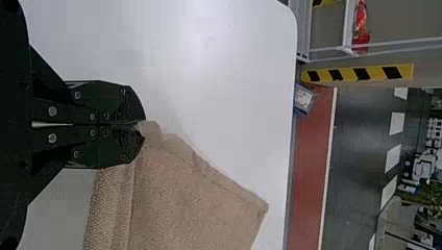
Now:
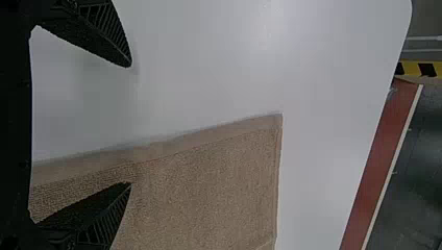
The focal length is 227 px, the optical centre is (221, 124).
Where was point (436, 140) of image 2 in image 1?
[356, 132]
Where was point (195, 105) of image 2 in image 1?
hidden
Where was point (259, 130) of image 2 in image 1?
[141, 172]
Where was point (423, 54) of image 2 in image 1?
[330, 62]
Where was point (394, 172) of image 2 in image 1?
[331, 167]
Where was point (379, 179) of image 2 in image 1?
[321, 176]
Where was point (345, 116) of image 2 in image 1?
[252, 133]
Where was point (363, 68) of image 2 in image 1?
[260, 81]
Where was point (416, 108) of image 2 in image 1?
[336, 108]
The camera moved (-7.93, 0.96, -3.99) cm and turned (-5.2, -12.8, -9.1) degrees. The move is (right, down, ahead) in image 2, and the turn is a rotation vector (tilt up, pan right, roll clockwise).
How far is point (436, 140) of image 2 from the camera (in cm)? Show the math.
Same point in image 1: (356, 132)
Lens distortion: small
Corrected for the turn = (356, 132) rotated by (5.2, 12.8, 9.1) degrees = (434, 141)
Disparity in x = 434 - 436 = -2 px, too small to triangulate
Depth ~ 297.5 cm
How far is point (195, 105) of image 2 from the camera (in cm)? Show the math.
Same point in image 1: hidden, so can't triangulate
Depth ~ 23.1 cm
